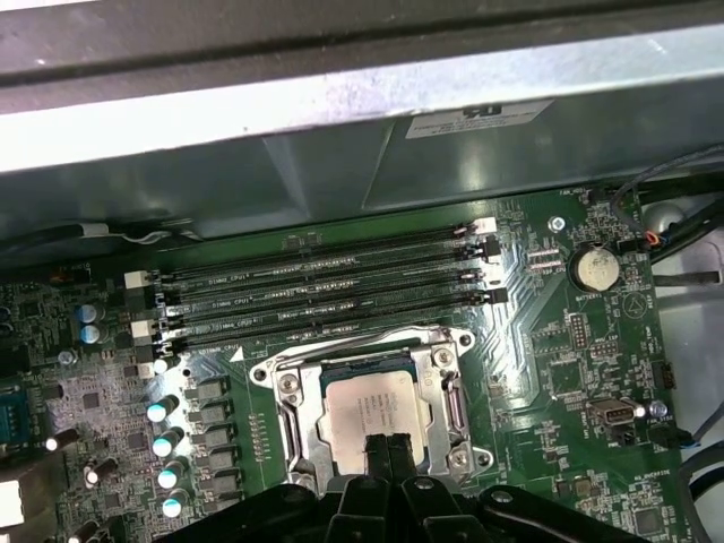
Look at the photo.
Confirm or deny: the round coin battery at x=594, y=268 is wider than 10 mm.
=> Yes
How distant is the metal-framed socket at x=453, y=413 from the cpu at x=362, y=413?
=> ~41 mm
